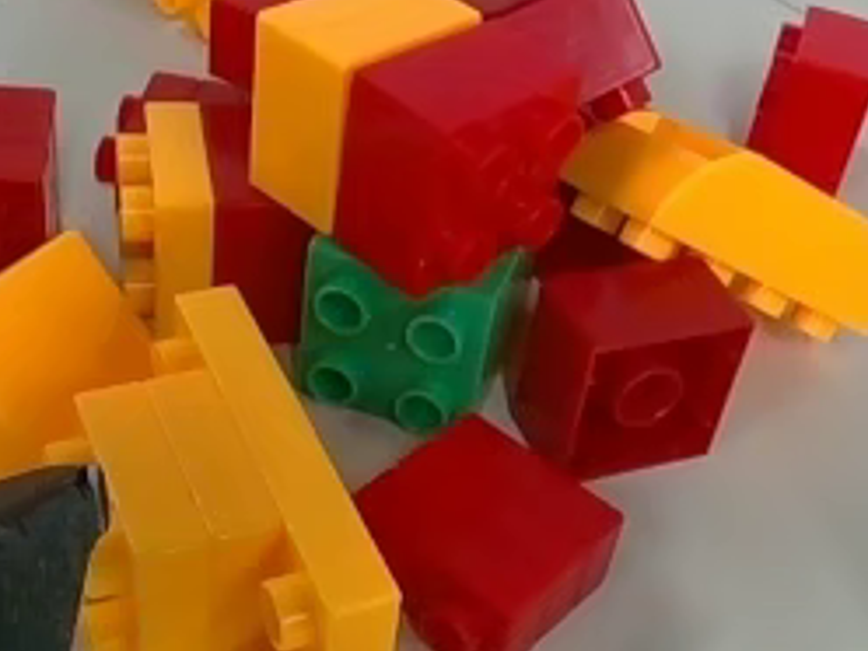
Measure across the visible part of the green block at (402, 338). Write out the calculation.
Actual size ≈ 3.2 cm
Edges: (301, 329), (500, 347)
Size in the image = √((500 − 301)² + (347 − 329)²) = 200 px
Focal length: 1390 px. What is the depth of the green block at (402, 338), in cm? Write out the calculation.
Depth = focal length × actual size / size in the image = 1390 × 3.2 / 200 = 22.2 cm
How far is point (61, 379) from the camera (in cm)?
18.7
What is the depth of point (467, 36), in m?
0.202
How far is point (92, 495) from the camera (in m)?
0.104
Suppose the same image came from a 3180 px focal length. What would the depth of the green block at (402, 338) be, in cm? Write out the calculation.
Depth = focal length × actual size / size in the image = 3180 × 3.2 / 200 = 50.9 cm
